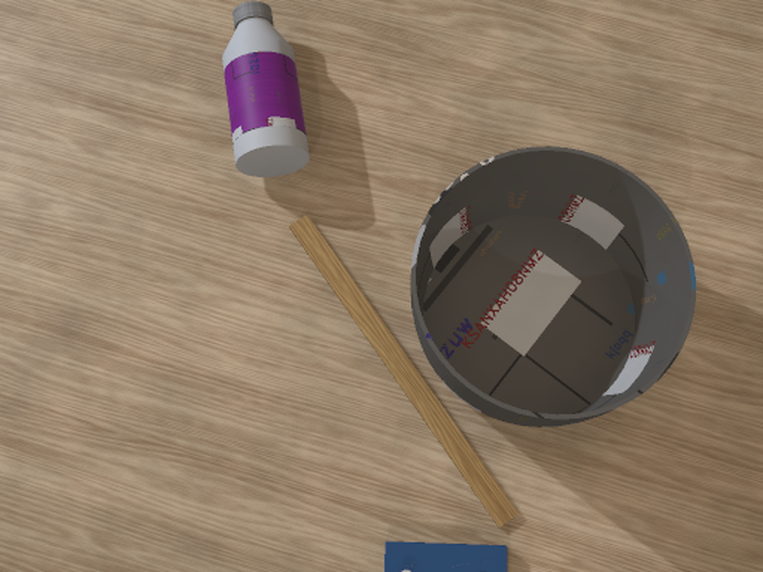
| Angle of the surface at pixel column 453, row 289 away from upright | 90° |
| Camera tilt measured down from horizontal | 74° |
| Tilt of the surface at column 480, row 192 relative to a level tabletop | 86° |
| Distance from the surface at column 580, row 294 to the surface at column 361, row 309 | 0.159 meters |
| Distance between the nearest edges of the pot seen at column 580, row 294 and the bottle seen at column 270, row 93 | 0.112 meters |
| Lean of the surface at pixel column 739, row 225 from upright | 90° |
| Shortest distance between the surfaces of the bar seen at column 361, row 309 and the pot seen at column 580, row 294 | 0.011 meters |
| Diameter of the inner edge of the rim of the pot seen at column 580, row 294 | 0.168 meters |
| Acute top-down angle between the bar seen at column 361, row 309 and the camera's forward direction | 32° |
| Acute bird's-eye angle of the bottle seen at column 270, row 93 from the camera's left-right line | 81° |
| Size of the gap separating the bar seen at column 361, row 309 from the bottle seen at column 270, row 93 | 0.036 meters |
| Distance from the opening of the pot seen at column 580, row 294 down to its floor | 0.097 meters |
